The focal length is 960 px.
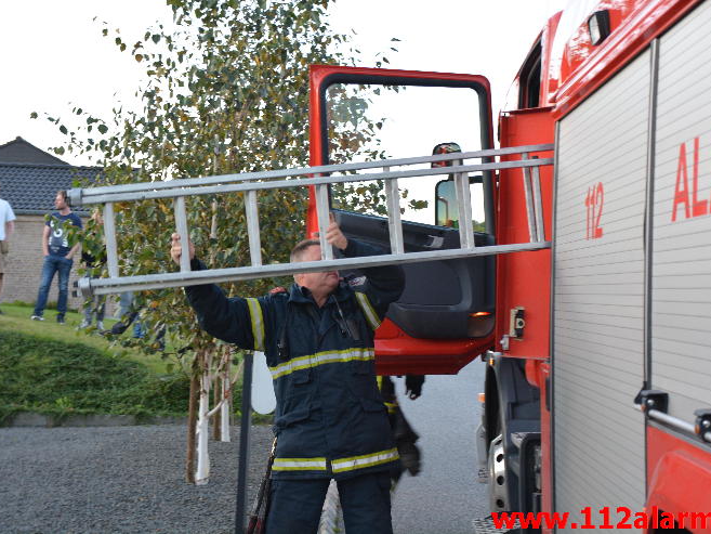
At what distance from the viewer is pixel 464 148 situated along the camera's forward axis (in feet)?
18.6

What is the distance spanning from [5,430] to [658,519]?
869cm

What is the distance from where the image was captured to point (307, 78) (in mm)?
7348

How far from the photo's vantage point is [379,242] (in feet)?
18.4

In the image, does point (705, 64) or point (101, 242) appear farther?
point (101, 242)

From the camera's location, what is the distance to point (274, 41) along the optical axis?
7.08 metres

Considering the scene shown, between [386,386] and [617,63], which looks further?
[386,386]

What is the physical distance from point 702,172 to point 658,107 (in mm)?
394

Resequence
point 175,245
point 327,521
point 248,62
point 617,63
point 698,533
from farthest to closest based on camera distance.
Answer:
point 248,62 → point 327,521 → point 175,245 → point 617,63 → point 698,533

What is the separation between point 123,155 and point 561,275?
14.4 feet

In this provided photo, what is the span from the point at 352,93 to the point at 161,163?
6.57 ft

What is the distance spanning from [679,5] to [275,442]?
8.66 ft

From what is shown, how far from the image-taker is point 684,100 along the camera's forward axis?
2.37 m

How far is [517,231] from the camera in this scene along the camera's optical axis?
5023 millimetres

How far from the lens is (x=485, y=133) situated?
5641 millimetres

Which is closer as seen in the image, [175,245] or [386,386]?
[175,245]

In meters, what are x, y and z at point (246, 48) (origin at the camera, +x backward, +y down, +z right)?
(-7.09, -1.61, -0.80)

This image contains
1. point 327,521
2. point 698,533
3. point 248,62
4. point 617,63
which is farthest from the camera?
point 248,62

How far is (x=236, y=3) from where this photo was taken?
687 cm

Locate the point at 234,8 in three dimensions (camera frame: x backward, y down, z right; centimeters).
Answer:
(-694, -186, -87)

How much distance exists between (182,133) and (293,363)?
3344 mm

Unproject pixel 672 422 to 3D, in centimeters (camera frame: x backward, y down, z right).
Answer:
(-231, 38, 76)

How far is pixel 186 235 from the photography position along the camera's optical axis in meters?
3.62
